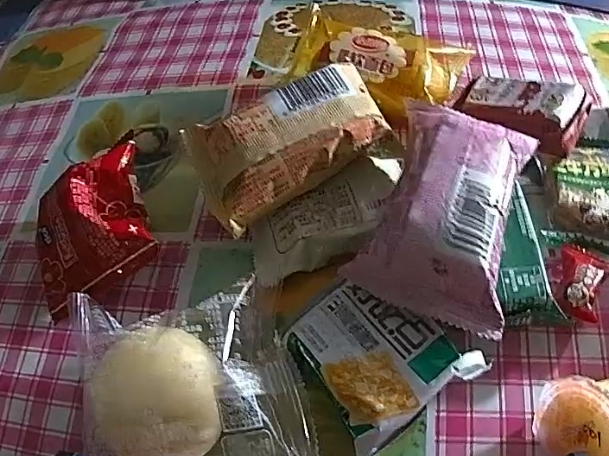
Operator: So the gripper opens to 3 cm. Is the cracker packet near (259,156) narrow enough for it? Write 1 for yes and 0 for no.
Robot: 0
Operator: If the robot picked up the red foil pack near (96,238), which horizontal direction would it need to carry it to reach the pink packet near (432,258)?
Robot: right
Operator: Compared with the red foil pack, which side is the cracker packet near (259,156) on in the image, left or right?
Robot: right
